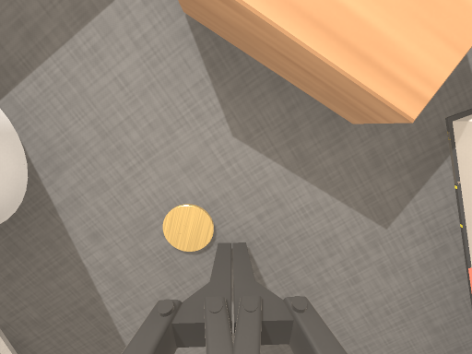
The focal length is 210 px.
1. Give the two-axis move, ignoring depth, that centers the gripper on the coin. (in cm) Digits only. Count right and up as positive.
(-1.9, 1.3)
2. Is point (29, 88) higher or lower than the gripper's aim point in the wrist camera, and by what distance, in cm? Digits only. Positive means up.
6.8
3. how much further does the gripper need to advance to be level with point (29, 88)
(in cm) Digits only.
1.8
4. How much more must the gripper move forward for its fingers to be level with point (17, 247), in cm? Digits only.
0.6
